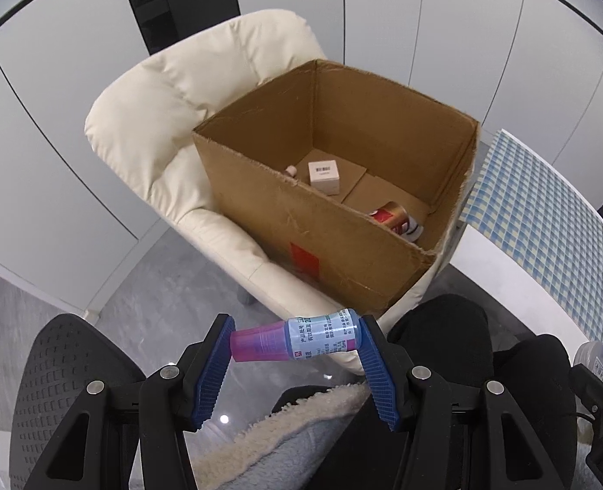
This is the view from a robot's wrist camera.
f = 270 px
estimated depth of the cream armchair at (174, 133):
36cm
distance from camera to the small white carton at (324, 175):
47cm
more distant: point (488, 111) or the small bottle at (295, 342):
point (488, 111)
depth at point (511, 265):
39cm
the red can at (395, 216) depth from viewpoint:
37cm
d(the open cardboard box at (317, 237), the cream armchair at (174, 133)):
28cm
